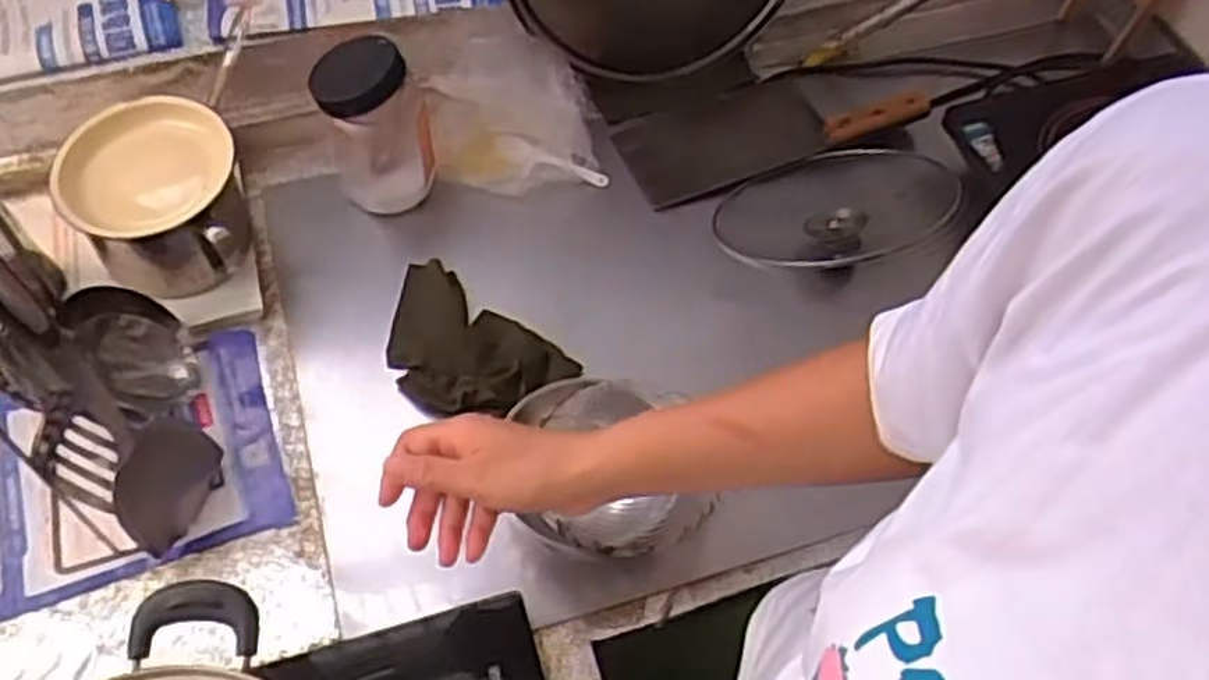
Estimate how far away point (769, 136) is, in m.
0.981
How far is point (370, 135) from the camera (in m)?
0.862
